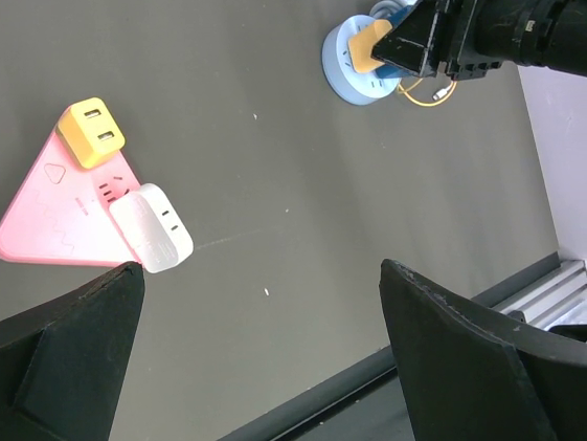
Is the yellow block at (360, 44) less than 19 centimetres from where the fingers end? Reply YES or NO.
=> NO.
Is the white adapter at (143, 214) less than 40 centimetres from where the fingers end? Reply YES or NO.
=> YES.
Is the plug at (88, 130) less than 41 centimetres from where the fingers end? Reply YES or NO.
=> YES.
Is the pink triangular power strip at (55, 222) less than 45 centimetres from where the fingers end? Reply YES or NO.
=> YES.
